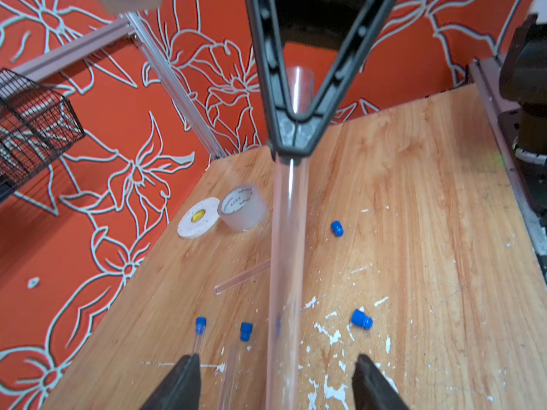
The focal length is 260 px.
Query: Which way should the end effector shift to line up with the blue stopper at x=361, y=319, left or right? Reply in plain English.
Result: Looks like right.
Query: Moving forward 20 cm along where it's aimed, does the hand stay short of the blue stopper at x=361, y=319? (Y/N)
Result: N.
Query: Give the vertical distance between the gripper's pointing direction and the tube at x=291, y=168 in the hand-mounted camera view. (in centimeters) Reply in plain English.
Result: That's 6.1 cm up, gripper frame.
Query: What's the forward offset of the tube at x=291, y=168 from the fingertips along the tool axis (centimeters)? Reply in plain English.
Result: 3.5 cm more.
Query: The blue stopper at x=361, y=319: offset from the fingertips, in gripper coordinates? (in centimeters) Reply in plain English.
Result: Go 9.4 cm right, 13.4 cm down and 15.0 cm forward.
